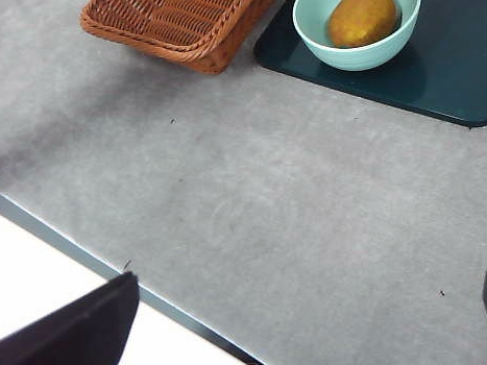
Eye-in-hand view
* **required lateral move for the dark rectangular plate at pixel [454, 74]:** right
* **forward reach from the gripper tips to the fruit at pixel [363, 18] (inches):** 14.2
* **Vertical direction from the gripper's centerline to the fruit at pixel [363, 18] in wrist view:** up
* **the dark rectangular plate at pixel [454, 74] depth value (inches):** 17.4
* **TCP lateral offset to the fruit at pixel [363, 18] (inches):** 1.9 right
